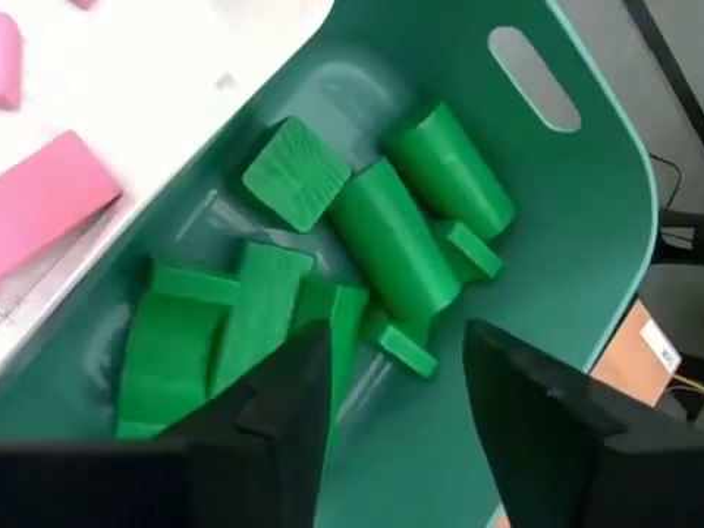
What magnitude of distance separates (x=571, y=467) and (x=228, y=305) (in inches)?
5.30

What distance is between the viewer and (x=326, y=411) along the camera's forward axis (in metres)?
0.10

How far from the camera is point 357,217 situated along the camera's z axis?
19.7cm

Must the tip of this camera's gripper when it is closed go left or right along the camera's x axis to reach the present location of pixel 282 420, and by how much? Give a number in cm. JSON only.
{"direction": "left", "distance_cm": 1.9}

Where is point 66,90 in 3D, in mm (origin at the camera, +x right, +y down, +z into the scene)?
(-95, -58, 157)

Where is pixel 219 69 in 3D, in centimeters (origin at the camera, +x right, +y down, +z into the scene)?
(-4.9, -7.2, 17.6)

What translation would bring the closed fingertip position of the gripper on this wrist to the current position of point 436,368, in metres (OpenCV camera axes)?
(0.028, 0.027, 0.101)

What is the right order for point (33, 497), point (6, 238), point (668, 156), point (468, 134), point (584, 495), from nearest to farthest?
1. point (33, 497)
2. point (584, 495)
3. point (6, 238)
4. point (468, 134)
5. point (668, 156)

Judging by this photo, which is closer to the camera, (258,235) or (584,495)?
(584,495)

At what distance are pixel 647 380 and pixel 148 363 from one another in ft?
1.02

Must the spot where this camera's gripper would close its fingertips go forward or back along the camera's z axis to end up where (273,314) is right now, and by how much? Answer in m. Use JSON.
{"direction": "forward", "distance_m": 0.074}

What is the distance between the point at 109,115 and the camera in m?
0.16

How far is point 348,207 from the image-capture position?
0.644ft

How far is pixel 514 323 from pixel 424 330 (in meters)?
0.04

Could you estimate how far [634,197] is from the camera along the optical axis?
0.18 m

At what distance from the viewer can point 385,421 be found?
8.35 inches

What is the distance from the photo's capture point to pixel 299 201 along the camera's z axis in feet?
0.58

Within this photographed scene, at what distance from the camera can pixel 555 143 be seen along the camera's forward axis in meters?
0.18

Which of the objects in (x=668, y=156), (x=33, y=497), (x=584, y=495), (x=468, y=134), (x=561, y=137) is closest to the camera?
(x=33, y=497)

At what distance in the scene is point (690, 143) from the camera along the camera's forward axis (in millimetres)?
1636

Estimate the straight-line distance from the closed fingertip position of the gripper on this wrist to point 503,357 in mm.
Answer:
31

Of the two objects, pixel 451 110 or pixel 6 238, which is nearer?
pixel 6 238

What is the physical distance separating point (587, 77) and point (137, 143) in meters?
0.15

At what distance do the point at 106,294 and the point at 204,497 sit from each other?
0.15 meters

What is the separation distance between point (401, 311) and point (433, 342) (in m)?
0.03

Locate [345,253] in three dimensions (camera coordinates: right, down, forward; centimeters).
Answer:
(-0.3, -0.5, 21.2)

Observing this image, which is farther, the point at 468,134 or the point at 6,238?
the point at 468,134
